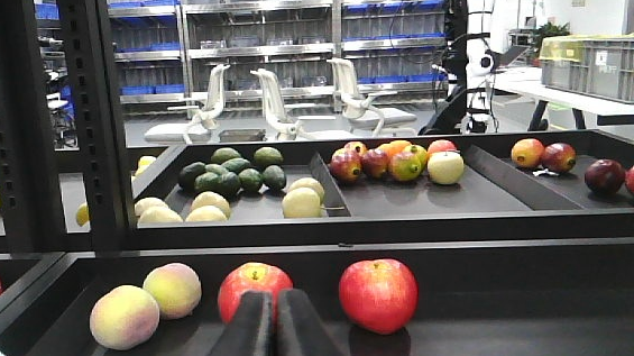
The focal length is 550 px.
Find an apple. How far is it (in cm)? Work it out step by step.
Position in the image: (378, 289)
Edges: (339, 296), (417, 296)
Size in pixels = 417 - 339 = 78 px
Real size: about 9.7 cm
Distance = focal length * real size / size in pixels = 550 * 9.7 / 78 = 68.4 cm
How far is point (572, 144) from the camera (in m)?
1.53
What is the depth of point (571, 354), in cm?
64.1
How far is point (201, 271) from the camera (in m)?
0.81
